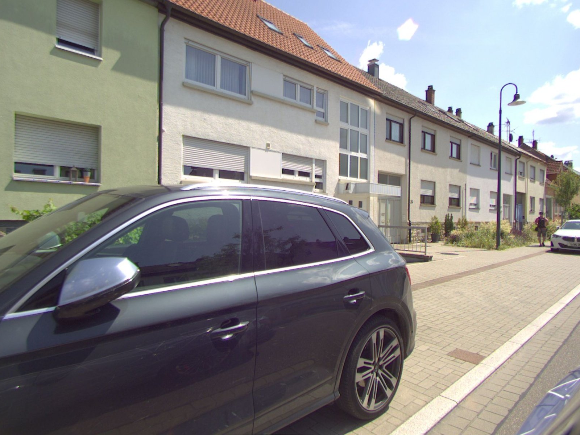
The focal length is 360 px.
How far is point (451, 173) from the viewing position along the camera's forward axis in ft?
73.8

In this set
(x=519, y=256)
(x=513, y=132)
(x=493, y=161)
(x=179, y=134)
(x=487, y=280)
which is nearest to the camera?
(x=487, y=280)

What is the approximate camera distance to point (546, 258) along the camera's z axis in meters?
13.0

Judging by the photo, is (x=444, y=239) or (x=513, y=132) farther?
(x=513, y=132)

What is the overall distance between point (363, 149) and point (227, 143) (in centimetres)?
779

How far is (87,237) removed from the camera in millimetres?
1550

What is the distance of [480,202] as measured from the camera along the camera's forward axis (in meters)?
26.1

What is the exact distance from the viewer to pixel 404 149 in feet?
61.0

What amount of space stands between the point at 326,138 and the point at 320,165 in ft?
3.66

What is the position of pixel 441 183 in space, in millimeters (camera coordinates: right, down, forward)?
(8823, -1903, 21599)

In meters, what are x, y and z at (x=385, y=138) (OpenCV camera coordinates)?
(4.55, -3.63, 17.44)

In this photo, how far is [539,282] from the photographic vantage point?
824 centimetres

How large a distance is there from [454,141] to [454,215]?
4.81 m

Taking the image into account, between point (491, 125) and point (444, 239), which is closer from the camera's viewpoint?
point (444, 239)

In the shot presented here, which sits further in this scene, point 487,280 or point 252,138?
point 252,138

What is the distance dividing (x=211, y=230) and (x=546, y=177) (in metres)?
45.3

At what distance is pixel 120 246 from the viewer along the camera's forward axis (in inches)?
118

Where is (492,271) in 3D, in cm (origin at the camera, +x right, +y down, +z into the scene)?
(527, 135, 973)

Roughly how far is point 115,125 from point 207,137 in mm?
2724

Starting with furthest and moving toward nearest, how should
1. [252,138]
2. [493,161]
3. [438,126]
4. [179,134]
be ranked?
[493,161] > [438,126] > [252,138] > [179,134]

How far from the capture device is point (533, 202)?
35.5 metres

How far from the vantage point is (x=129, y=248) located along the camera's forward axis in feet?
9.84

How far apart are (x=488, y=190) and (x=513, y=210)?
636 cm
